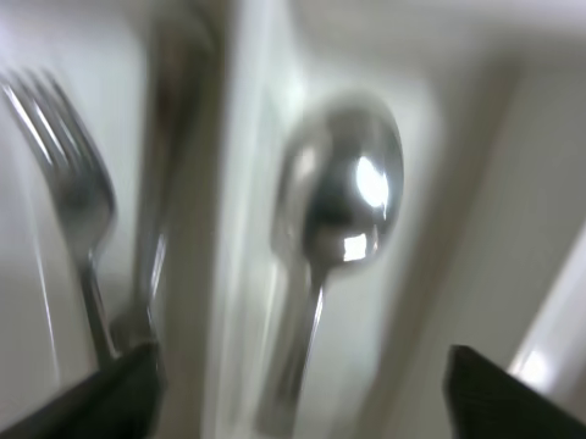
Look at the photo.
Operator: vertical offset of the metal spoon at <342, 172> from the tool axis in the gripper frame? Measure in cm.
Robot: 2.3 centimeters up
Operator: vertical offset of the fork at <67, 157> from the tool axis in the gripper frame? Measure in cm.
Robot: 2.8 centimeters up
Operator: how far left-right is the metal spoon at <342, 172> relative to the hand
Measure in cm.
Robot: 1.7 centimeters to the right
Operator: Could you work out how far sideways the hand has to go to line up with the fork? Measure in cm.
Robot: 9.2 centimeters to the left
